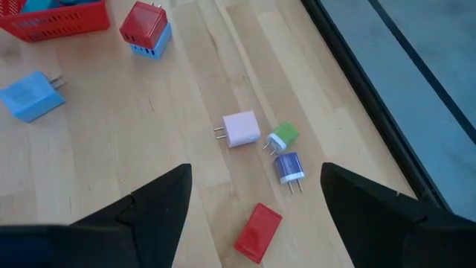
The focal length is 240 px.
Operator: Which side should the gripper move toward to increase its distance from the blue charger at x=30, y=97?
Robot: right
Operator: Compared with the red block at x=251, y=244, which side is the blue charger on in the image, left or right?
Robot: left
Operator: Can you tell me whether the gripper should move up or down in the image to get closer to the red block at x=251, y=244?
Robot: down
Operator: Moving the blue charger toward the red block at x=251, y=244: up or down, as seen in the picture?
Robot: down
